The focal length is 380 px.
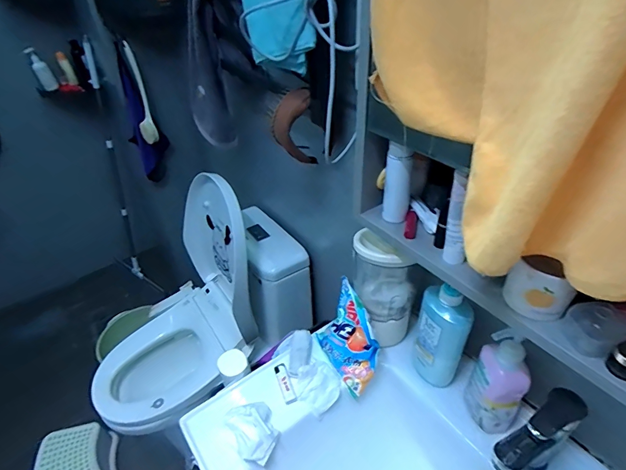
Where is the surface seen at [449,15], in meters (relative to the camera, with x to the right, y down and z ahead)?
(0.127, -0.203, 0.350)

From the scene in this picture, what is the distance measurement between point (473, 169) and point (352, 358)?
1.477 feet

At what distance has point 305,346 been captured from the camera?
2.459 feet

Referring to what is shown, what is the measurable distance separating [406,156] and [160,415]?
1.01 m

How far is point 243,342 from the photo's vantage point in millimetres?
1153

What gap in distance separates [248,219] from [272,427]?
0.69 metres

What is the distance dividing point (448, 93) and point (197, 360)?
4.147 feet

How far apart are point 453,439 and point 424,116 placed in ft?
1.95

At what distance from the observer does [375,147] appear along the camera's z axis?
0.55 meters

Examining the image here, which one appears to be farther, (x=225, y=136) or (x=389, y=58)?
(x=225, y=136)

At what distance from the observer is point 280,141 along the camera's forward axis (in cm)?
74.4

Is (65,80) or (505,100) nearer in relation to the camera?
(505,100)

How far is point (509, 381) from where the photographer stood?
56.8 centimetres

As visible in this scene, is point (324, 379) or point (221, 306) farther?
point (221, 306)

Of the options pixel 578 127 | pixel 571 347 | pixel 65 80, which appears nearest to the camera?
pixel 578 127

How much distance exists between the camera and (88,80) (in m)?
1.62

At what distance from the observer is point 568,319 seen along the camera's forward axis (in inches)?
16.21

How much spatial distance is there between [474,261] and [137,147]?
150.7 centimetres

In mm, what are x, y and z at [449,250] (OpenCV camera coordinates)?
(186, 22, 514)

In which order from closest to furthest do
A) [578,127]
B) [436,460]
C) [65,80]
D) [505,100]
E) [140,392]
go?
[578,127] → [505,100] → [436,460] → [140,392] → [65,80]

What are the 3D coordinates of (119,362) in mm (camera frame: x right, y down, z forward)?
(-646, 424, 1254)

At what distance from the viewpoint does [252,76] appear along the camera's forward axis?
914 millimetres

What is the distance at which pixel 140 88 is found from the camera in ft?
4.46
